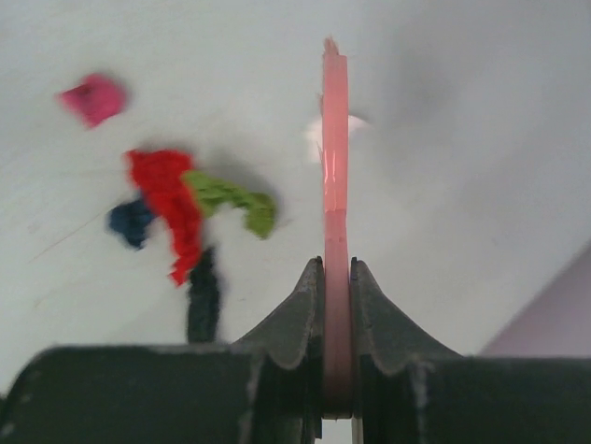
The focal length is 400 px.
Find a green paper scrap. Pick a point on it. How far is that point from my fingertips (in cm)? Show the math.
Where the fingertips would meet: at (338, 265), depth ≈ 14.9 cm
Green paper scrap: at (215, 192), depth ≈ 33.3 cm
Ahead = object depth - fingertip depth = 33.3 - 14.9 = 18.4 cm
Right of the fingertips ≈ -10.4 cm
Down from the fingertips ≈ -4.0 cm
Distance = √(ahead² + right² + down²) = √(18.4² + (-10.4)² + (-4.0)²) = 21.5 cm
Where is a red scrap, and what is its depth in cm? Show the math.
Location: (157, 168)
Edge pixels: (153, 151), (198, 260)
Apparent span = √((198 - 153)² + (260 - 151)²) = 118 px
Actual span ≈ 9.7 cm
Depth = focal length × actual span / apparent span = 400 × 9.7 / 118 = 32.9 cm
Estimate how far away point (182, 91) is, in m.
0.321
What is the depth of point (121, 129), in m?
0.311
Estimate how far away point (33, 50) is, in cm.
27.7
